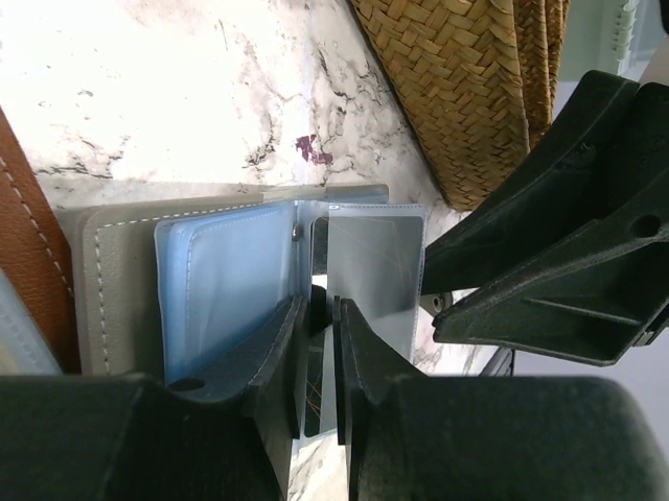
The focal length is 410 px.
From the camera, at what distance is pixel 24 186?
0.072 m

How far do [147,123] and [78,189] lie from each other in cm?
2.4

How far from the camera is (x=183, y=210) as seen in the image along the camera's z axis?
9.4cm

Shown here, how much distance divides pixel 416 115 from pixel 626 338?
5.57 inches

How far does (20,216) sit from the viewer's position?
72 millimetres

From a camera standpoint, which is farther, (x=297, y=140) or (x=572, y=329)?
(x=572, y=329)

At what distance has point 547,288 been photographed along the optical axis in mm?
153

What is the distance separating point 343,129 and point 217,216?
0.095 meters

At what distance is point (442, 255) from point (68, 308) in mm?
142

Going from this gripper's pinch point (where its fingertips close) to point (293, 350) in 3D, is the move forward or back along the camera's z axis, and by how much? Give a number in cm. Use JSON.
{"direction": "back", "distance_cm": 2.9}

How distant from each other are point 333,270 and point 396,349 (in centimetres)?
5.4

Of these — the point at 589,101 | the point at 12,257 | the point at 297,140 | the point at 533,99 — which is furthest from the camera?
the point at 533,99

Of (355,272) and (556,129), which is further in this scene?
(556,129)

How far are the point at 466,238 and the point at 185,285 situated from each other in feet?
0.424

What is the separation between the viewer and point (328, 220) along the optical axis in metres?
0.146

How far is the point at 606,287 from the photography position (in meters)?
0.161

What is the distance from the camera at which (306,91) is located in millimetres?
151

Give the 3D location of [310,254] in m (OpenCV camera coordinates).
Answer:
(-0.009, 0.000, 0.143)

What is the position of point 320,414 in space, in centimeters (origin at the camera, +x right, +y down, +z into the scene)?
(-0.7, 6.2, 15.8)

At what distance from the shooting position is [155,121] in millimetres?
100

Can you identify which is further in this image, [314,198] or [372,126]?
[372,126]

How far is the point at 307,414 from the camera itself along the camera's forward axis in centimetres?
15.5

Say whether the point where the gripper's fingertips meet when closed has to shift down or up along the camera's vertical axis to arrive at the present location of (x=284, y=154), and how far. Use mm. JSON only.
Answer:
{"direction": "up", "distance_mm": 54}

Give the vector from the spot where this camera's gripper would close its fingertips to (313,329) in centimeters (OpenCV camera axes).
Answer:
(-0.2, 0.8, 0.1)

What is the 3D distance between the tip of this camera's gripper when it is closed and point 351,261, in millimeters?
21

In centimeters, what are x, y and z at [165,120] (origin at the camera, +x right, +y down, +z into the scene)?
(-4.3, -3.4, 10.2)

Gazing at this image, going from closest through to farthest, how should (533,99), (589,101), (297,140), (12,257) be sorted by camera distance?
(12,257) < (297,140) < (589,101) < (533,99)
